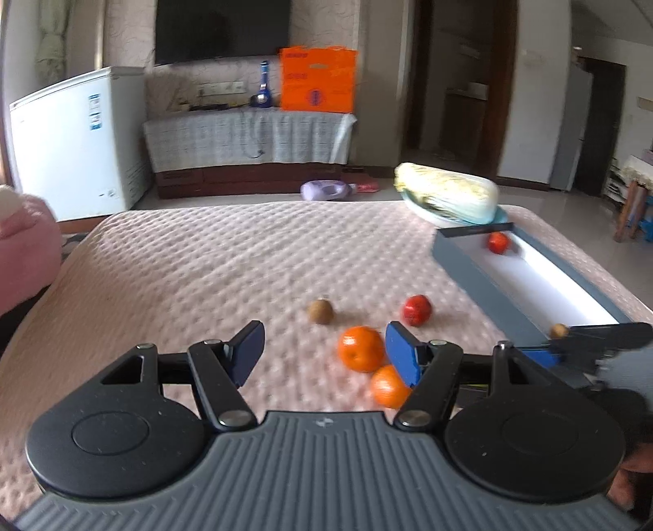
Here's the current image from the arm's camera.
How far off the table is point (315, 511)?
Around 16.7 centimeters.

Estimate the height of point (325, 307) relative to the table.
Around 1.8 centimeters.

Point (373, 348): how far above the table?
Around 2.9 centimeters.

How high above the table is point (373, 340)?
Around 3.2 centimeters.

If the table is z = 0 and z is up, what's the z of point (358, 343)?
Around 3.2 centimeters.

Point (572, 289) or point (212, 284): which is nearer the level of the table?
Point (212, 284).

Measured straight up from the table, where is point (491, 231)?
Around 3.3 centimeters.

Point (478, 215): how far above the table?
Around 3.2 centimeters.

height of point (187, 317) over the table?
Around 0.0 centimeters.

